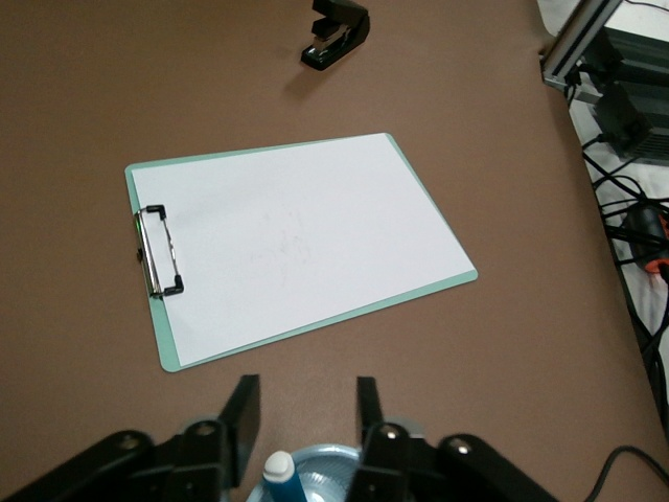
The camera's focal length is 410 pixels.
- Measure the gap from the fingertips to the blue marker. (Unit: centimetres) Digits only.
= 5
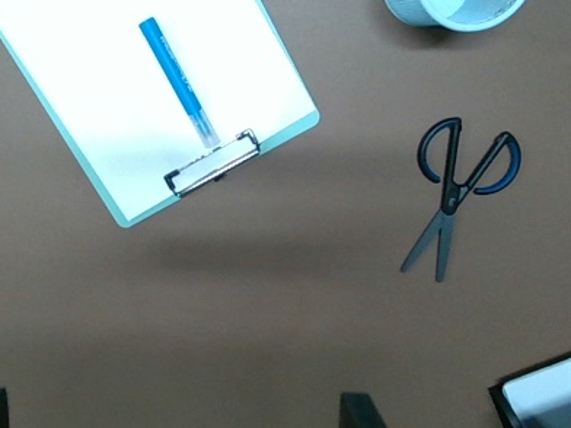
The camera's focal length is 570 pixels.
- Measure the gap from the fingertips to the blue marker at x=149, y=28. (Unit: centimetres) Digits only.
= 40
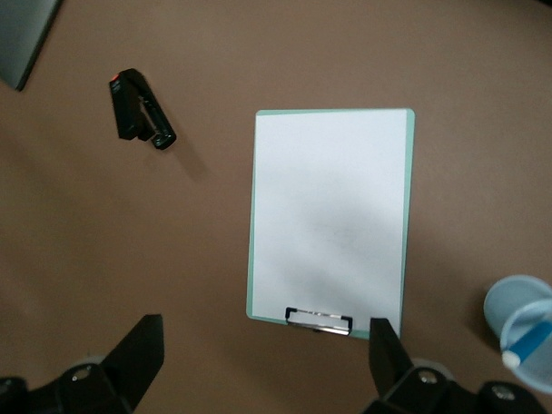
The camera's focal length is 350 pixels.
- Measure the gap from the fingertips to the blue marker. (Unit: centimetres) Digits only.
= 29
